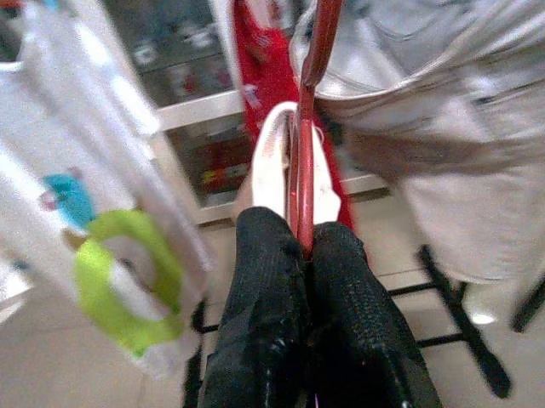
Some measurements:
1. The point at 391,24 is how far from the camera? Use a full sentence.
The point at 391,24 lies at roughly 45.0 cm from the camera.
2. How far off is the point at 382,19 from the point at 409,81? Use a full sentence.
Measured in 3D, the distance from the point at 409,81 to the point at 382,19 is 20.1 cm.
3. Is the point at 249,217 less than 20 cm away from where the picture was taken?
yep
4. Range to the point at 153,329? Use a full sentence.
From where the picture was taken, the point at 153,329 is about 54.5 cm away.
